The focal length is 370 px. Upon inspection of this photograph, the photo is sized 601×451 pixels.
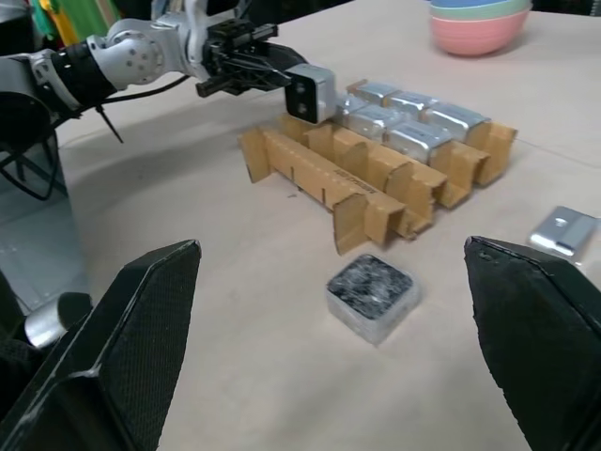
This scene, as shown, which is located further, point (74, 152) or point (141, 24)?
point (74, 152)

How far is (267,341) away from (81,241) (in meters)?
0.22

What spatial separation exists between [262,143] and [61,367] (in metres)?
0.31

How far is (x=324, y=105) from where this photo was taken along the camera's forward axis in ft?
1.02

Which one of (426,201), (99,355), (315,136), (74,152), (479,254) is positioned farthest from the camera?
(74,152)

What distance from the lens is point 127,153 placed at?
44.8cm

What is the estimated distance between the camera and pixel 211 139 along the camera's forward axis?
43.8cm

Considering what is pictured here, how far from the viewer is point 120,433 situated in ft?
0.20

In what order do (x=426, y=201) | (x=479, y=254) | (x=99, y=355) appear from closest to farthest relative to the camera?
(x=99, y=355)
(x=479, y=254)
(x=426, y=201)

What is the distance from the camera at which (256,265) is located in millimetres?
279

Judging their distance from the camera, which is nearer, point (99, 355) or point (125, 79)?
point (99, 355)

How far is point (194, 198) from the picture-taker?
35.7cm

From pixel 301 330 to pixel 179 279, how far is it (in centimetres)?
15.8

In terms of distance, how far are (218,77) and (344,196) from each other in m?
0.17

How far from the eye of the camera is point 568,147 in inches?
12.73

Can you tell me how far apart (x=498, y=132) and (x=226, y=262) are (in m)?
0.23

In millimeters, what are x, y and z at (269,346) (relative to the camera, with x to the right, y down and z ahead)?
(-16, 74, 226)

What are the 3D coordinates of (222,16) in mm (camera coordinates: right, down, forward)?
(-68, -194, 343)

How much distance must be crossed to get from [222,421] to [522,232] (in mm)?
232

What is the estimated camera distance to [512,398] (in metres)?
0.08

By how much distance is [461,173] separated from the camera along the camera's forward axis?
27.9cm

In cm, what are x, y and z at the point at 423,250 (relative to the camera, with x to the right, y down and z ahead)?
(9.0, 1.8, 26.3)
